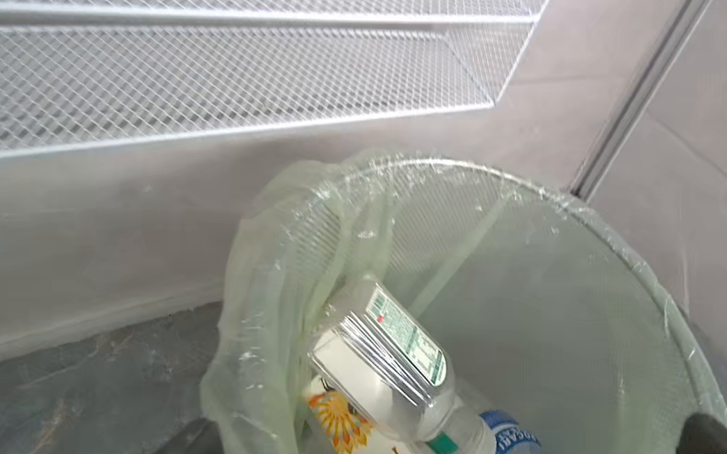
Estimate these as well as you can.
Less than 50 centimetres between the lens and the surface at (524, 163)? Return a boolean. false
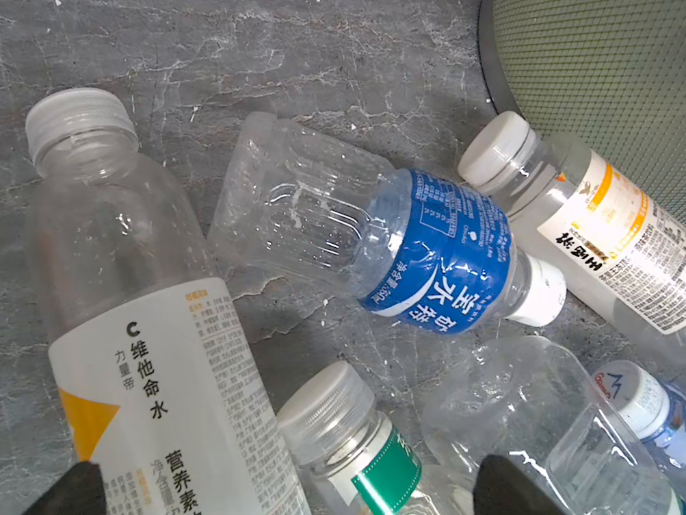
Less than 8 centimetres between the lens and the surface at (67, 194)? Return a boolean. false
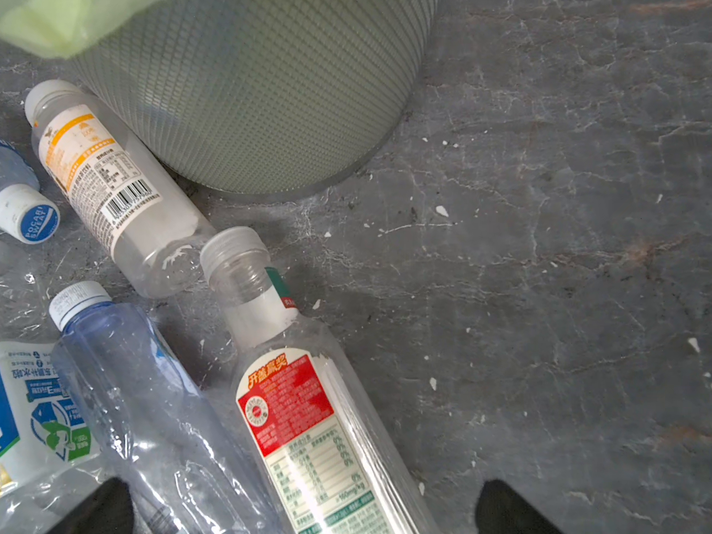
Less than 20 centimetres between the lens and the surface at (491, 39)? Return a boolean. false
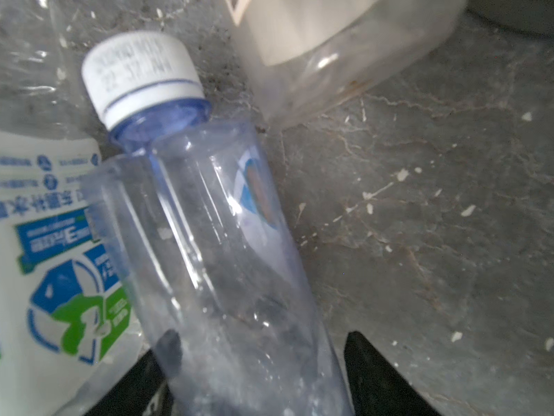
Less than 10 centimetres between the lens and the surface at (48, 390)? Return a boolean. true
